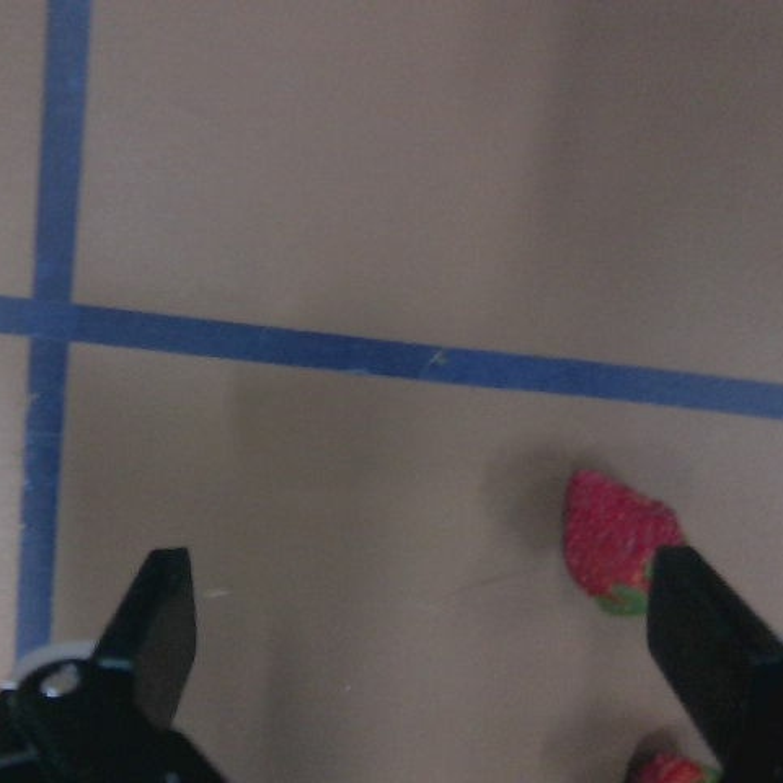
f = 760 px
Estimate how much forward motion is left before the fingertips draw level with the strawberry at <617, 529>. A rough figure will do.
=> 4 cm
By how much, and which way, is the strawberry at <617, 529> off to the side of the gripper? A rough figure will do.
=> right 5 cm
